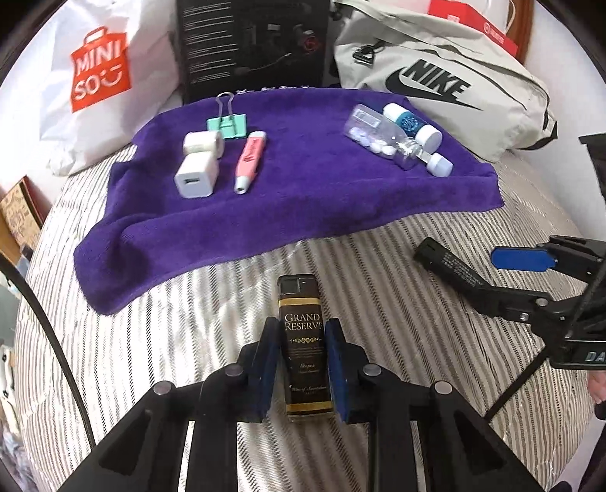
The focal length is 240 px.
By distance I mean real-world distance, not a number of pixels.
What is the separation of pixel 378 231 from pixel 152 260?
0.154m

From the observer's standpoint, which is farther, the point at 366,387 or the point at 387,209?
the point at 387,209

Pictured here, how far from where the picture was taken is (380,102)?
0.277 meters

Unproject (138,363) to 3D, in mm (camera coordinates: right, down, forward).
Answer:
(-98, 67, 103)

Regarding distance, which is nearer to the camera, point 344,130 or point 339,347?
point 339,347

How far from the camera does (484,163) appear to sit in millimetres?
181

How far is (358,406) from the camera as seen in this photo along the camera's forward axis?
0.197ft

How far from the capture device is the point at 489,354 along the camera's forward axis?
0.367ft

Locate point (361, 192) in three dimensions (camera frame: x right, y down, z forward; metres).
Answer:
(0.036, -0.033, 0.140)

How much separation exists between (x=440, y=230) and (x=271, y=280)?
0.141 metres

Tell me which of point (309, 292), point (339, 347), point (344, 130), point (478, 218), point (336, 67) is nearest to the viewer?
point (339, 347)

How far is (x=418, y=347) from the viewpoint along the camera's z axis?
118 millimetres

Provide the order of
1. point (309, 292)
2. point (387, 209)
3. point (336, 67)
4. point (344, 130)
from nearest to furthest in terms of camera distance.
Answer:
point (309, 292) < point (387, 209) < point (344, 130) < point (336, 67)

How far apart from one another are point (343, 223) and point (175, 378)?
14.0 cm

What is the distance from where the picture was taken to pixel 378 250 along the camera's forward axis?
15.7 centimetres

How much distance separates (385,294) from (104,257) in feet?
0.566

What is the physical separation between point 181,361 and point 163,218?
81 mm

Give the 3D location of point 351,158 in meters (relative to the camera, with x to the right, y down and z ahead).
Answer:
(0.046, -0.084, 0.213)

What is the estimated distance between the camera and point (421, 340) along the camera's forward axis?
12.1 centimetres

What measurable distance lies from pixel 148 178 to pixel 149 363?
14.5cm

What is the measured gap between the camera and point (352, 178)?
0.194 m

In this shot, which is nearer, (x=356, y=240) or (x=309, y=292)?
(x=309, y=292)

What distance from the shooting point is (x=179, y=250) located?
5.10 inches
